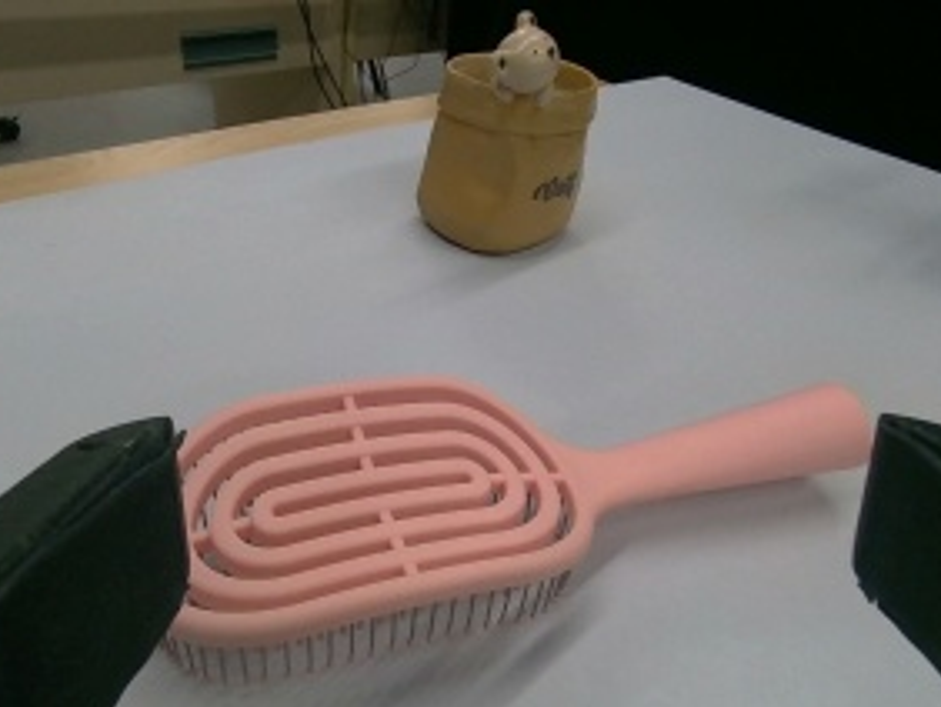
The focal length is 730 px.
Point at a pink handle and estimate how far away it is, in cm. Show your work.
Position in the image: (799, 435)
Edges: (712, 417), (726, 489)
Size in pixels = sqrt((726 - 712)**2 + (489 - 417)**2) = 73 px
Real size ~ 2.3 cm
Depth = focal length * real size / size in pixels = 730 * 2.3 / 73 = 23.0 cm
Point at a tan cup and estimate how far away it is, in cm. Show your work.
Position in the image: (498, 181)
Edges: (431, 135), (583, 170)
Size in pixels = sqrt((583 - 431)**2 + (170 - 135)**2) = 156 px
Real size ~ 7.7 cm
Depth = focal length * real size / size in pixels = 730 * 7.7 / 156 = 36.0 cm
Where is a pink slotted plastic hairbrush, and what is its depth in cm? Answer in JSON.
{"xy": [392, 511], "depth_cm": 17.9}
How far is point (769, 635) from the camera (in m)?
0.202
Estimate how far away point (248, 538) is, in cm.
17.4
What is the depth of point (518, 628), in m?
0.195
